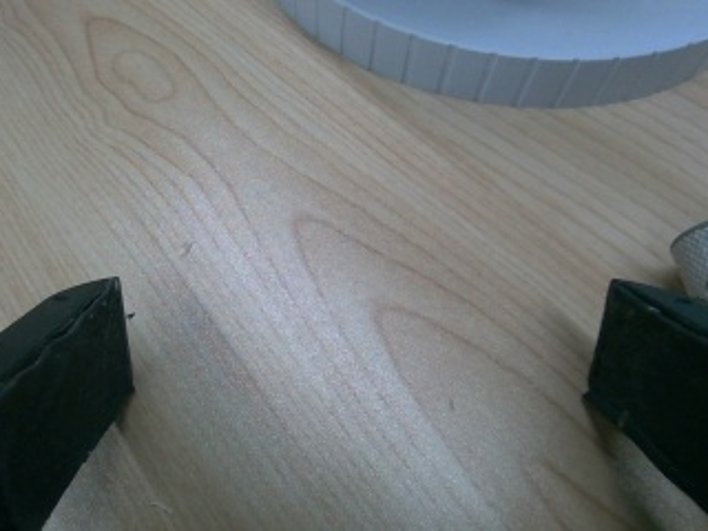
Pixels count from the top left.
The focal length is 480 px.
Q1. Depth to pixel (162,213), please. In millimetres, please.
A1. approximately 111 millimetres

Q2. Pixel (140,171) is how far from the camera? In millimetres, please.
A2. approximately 116 millimetres

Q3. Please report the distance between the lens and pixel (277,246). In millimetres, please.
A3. approximately 109 millimetres

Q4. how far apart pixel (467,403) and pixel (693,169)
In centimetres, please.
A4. approximately 9 centimetres

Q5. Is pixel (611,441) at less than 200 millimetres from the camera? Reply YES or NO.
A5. YES

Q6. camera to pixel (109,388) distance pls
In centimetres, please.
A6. approximately 7 centimetres

